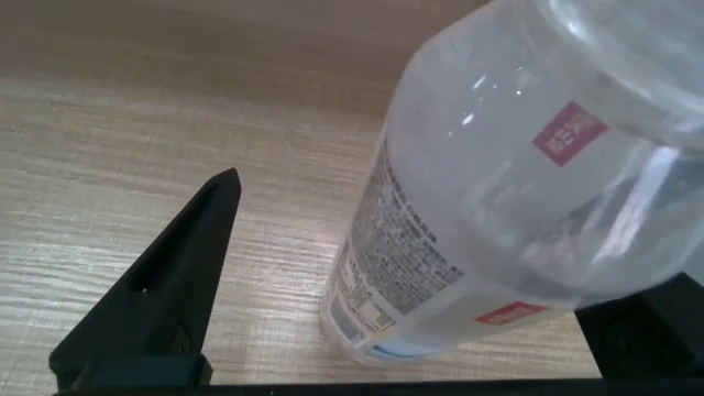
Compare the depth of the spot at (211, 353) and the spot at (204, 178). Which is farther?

spot at (204, 178)

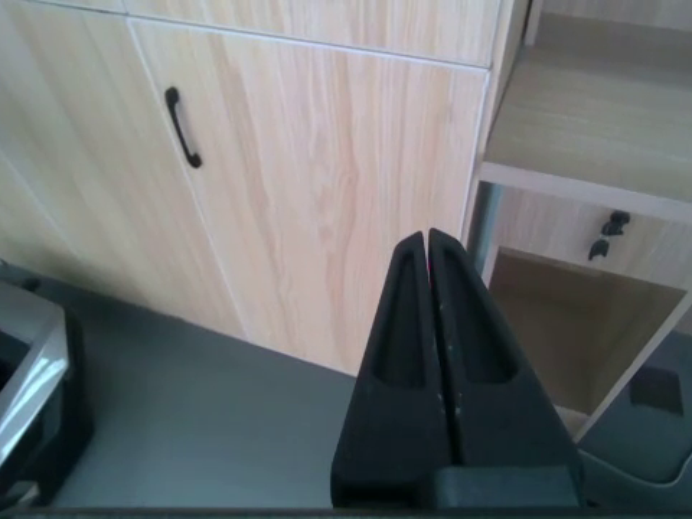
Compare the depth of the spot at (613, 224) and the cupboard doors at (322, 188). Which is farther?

cupboard doors at (322, 188)

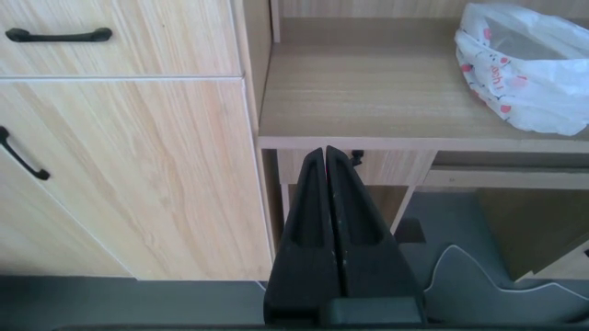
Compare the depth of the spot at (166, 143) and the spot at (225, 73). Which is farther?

spot at (166, 143)

